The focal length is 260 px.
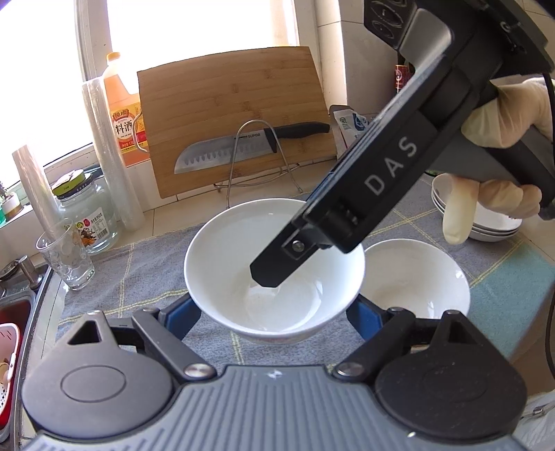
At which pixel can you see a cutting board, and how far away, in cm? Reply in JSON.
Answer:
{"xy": [236, 115], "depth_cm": 42.8}

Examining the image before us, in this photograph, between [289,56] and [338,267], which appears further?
[289,56]

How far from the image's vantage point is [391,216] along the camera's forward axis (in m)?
0.392

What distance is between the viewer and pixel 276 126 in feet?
1.488

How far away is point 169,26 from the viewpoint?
416 mm

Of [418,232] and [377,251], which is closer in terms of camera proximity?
[377,251]

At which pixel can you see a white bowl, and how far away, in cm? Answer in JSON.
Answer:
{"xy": [222, 263], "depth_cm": 17.5}

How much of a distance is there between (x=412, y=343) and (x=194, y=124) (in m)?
0.444

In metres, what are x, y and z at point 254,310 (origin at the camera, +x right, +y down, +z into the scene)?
(-0.014, 0.052, 0.168)

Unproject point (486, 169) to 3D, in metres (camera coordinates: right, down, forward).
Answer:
(0.103, -0.031, 0.092)

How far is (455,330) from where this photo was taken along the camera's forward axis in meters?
0.076

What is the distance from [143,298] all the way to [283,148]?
0.346m

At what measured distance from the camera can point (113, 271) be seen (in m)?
0.354

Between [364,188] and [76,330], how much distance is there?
0.354 ft

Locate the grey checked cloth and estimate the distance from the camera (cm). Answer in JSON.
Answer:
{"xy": [145, 271], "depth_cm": 34.3}

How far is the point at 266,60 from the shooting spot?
1.395 ft

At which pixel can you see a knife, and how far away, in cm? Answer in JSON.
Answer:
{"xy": [222, 152], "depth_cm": 42.7}

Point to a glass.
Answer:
(66, 256)

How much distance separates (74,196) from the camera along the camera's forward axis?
344mm

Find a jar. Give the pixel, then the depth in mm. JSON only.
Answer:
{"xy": [86, 215], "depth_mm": 358}

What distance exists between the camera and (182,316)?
11.7 centimetres

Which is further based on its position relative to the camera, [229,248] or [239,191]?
[239,191]

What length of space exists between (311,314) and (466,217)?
11.0 cm
